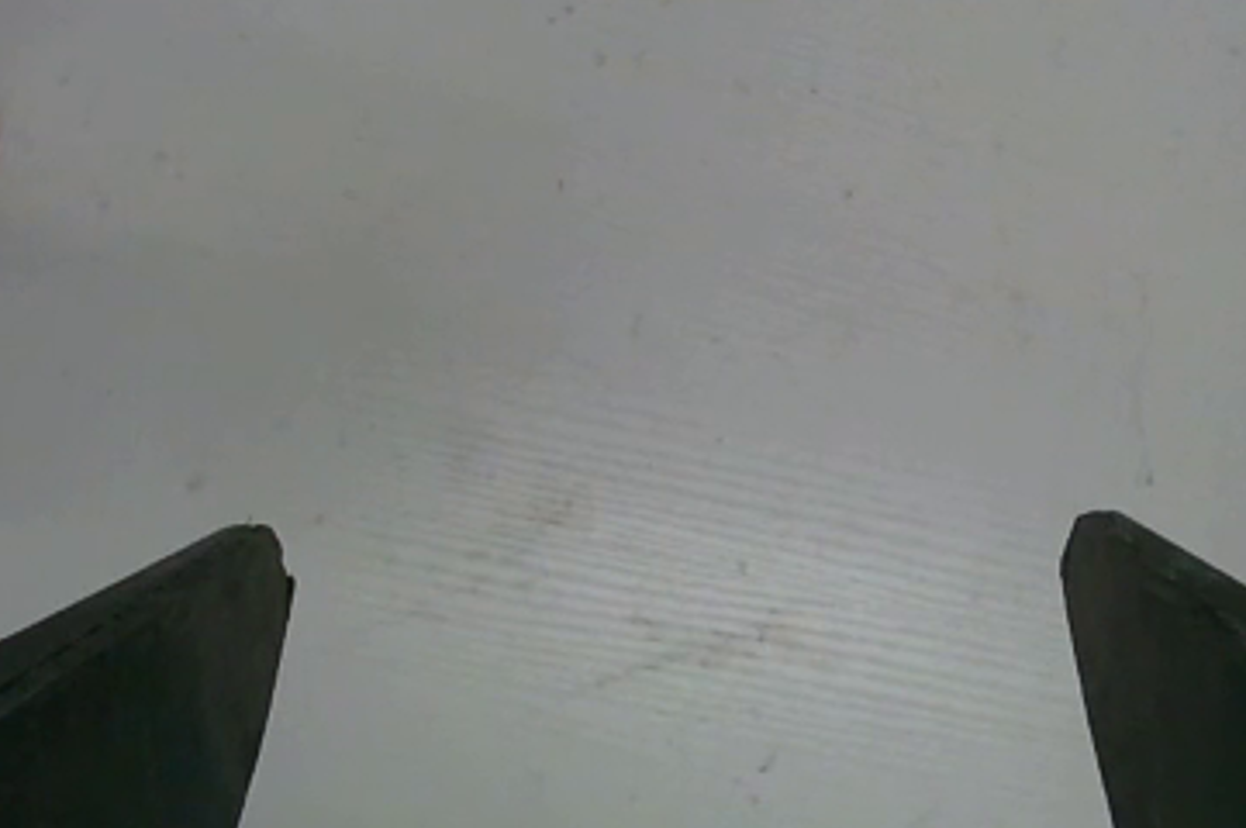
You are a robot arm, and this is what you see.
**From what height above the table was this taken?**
about 363 millimetres

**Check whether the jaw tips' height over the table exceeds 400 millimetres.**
nope

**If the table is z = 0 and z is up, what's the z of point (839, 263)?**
about 0 millimetres

